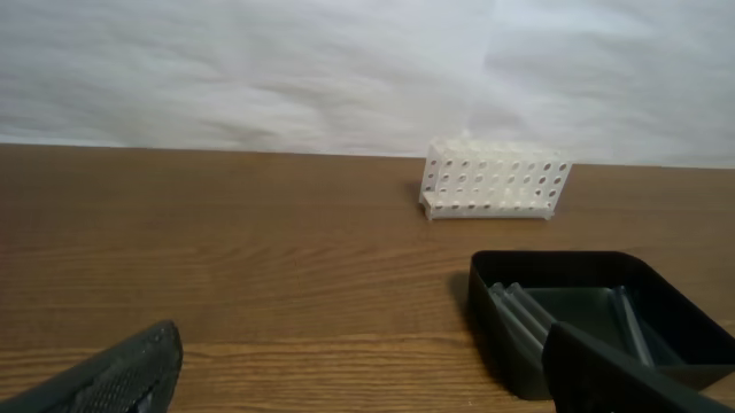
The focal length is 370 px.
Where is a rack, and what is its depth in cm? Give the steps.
Position in the image: (494, 180)
Endpoints: (423, 178), (566, 178)
Size in the image = 566 − 423 = 143 px
Actual size ≈ 19.0 cm
Distance from the camera = focal length × actual size / size in the image = 370 × 19.0 / 143 = 49.2 cm
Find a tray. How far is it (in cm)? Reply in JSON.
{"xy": [563, 258], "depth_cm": 36.7}
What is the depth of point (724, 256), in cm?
47.3
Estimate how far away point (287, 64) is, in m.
0.554
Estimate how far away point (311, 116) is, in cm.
59.9
